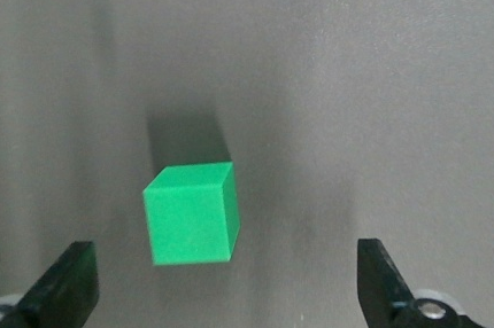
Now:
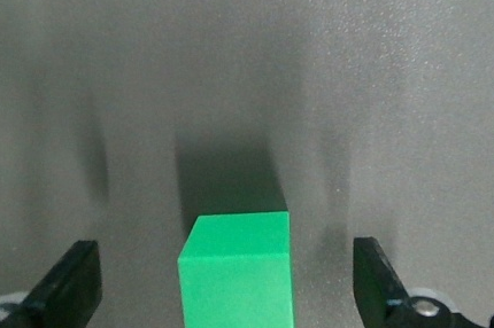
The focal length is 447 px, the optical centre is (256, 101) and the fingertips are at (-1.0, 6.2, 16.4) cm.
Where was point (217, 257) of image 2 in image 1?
[172, 188]
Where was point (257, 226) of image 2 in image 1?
[207, 170]
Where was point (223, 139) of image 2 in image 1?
[181, 108]
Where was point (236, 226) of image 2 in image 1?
[190, 171]
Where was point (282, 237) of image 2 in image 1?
[222, 175]
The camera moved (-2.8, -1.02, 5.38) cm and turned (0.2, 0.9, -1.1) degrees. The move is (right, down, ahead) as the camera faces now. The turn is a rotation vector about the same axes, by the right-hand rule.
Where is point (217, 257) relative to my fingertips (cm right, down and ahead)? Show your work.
In image 1: (172, 188)
Lens distortion: small
Corrected for the turn = (172, 188) rotated by (-0.2, -0.9, 1.1) degrees = (163, 188)
Shift in y = 188 − 257 = -69 px
Pixels from centre = 188 − 101 = 87 px
Depth = (focal length × move down − pixels from centre × move ahead) / shift = (447 × (-1.02) − 87 × 5.38) / (-69) = (-455.94 − 468.06) / (-69) = -924 / (-69) = 13.4 cm
Right of the camera = (x − centre x) × depth / focal length = (217 − 256) × 13.4 / 447 = -1.2 cm
Down from the camera = (y − centre y) × depth / focal length = (257 − 101) × 13.4 / 447 = 4.7 cm
Offset = (right, down, depth) − fingertips = (-1.2, 4.7, 13.4) − (-1.0, 6.2, 16.4) = (-0.2, -1.5, -3.0) cm
Would the fingertips close on that exact spot? maybe
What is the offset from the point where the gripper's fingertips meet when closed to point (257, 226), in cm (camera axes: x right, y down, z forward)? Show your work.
In image 1: (207, 170)
Lens distortion: small
Corrected for the turn = (207, 170) rotated by (-0.2, -0.9, 1.1) degrees = (199, 171)
Shift in x = 199 − 257 = -58 px
Pixels from centre = 199 − 256 = -57 px
Depth = (focal length × move right − pixels from centre × move ahead) / shift = (447 × (-2.8) − (-57) × 5.38) / (-58) = (-1251.6 − (-306.66)) / (-58) = -944.94 / (-58) = 16.3 cm
Right of the camera = (x − centre x) × depth / focal length = (257 − 256) × 16.3 / 447 = 0.0 cm
Down from the camera = (y − centre y) × depth / focal length = (226 − 101) × 16.3 / 447 = 4.6 cm
Offset = (right, down, depth) − fingertips = (0.0, 4.6, 16.3) − (-1.0, 6.2, 16.4) = (1.0, -1.6, -0.1) cm
Would the fingertips close on that exact spot? maybe
